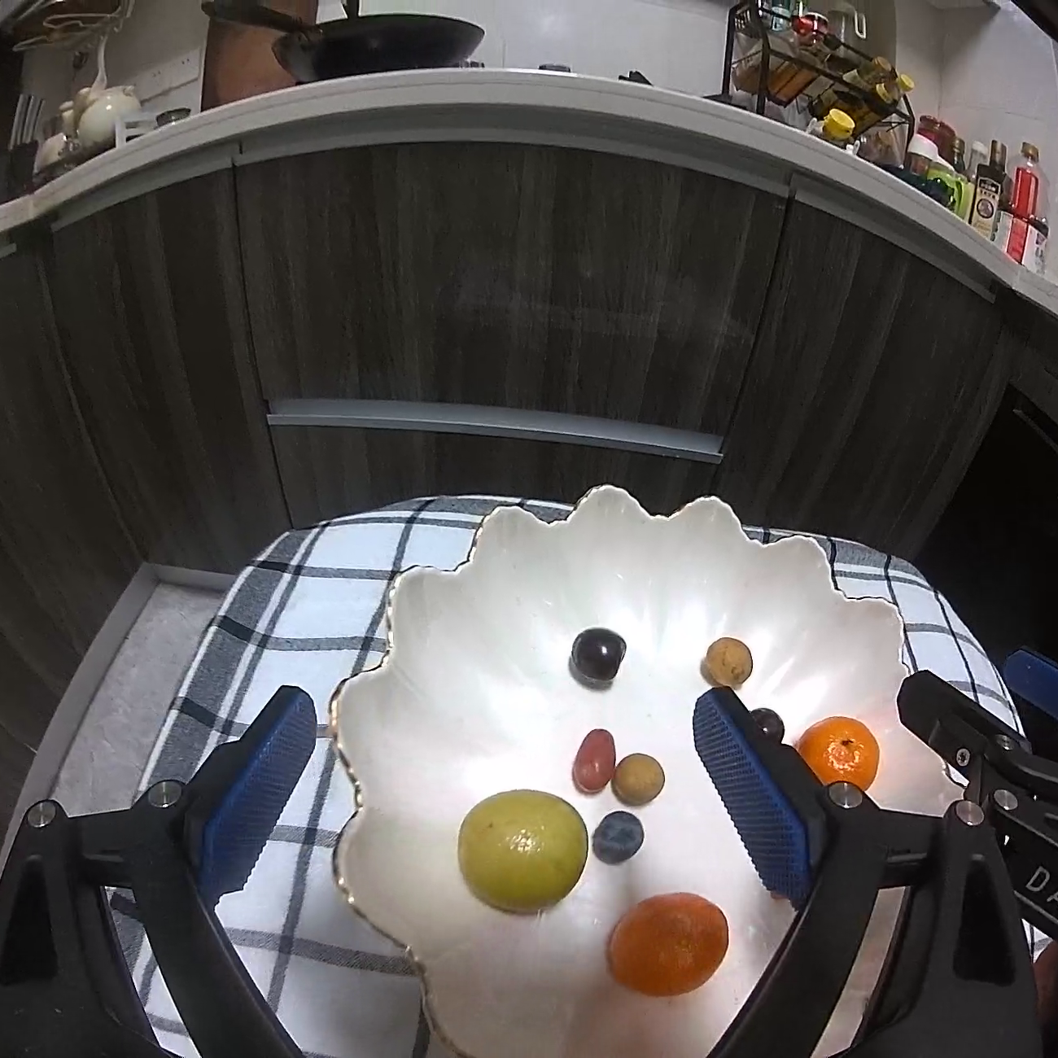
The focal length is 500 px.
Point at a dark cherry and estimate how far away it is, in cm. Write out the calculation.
Location: (598, 657)
Opposite edges: (571, 647), (619, 668)
Span in pixels = √((619 − 571)² + (668 − 647)²) = 52 px
Physical span ≈ 2.6 cm
Depth = focal length × physical span ÷ span in pixels = 500 × 2.6 ÷ 52 = 25.0 cm
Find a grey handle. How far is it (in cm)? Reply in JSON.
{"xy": [495, 428], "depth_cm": 57.9}
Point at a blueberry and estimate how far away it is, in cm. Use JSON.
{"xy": [618, 836], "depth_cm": 17.8}
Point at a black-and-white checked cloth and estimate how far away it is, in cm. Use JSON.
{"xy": [316, 587], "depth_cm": 28.6}
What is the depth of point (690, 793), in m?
0.206
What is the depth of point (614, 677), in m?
0.253
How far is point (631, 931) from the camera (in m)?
0.138
